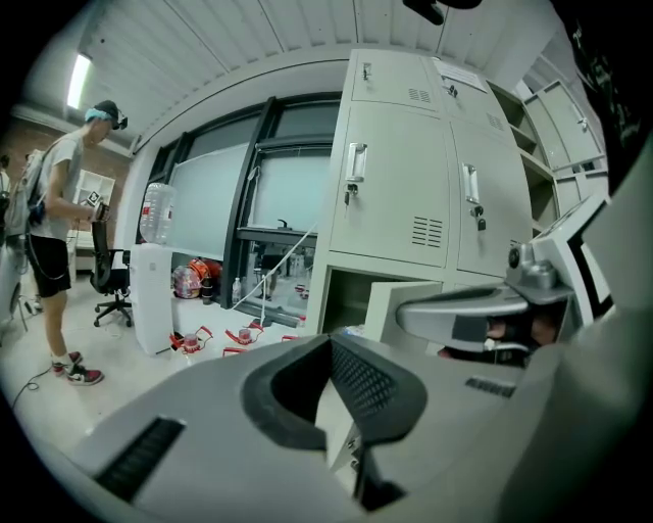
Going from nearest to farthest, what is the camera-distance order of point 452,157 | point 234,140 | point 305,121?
point 452,157, point 305,121, point 234,140

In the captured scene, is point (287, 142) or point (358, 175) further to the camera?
point (287, 142)

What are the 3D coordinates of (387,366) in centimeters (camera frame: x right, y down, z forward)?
(3.0, 5.3, 6.5)

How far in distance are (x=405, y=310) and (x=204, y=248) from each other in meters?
1.875

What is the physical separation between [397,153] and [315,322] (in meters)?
0.453

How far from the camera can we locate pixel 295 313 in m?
1.308

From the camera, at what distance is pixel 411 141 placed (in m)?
0.308

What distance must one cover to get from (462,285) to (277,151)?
1.623 meters

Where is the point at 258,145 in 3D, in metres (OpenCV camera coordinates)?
(-0.648, -1.071, 1.183)

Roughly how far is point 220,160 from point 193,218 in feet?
2.461

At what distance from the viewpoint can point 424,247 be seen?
0.993 ft

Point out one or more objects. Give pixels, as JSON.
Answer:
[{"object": "person", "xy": [57, 224]}]

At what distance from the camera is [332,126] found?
118.7cm

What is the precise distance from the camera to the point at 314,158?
3.860ft

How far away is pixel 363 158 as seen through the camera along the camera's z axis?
1.091 ft

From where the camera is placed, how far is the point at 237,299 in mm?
1229

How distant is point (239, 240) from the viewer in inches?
49.44
